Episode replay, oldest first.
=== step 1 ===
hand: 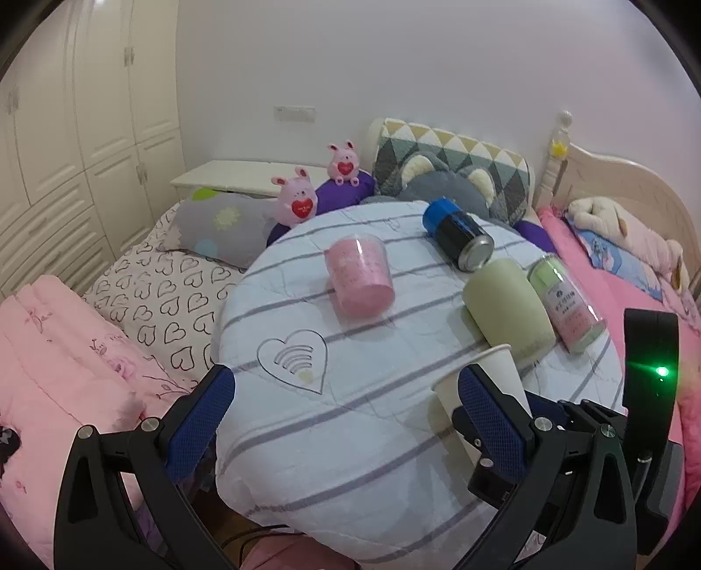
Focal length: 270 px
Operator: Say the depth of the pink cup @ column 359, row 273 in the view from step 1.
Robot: approx. 25.2cm
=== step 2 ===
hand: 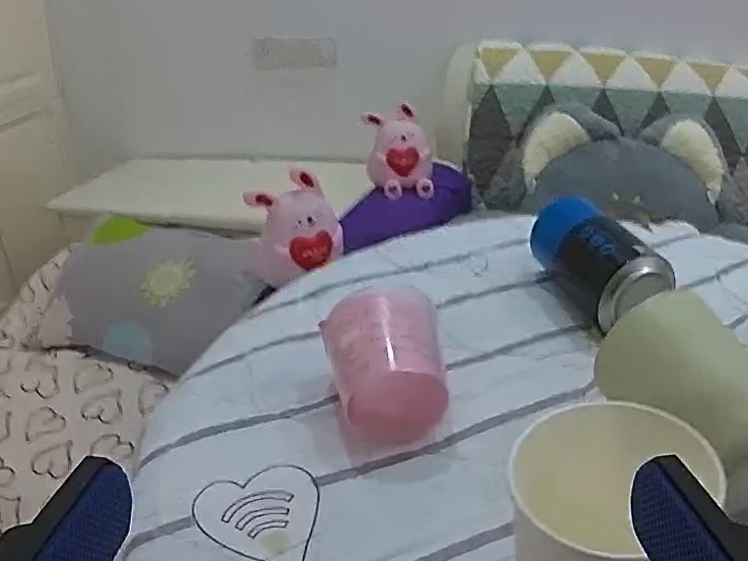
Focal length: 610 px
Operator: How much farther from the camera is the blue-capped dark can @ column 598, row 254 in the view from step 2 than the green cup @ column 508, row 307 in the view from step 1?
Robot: 15.9cm
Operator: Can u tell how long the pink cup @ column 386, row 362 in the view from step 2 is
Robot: approx. 8.8cm
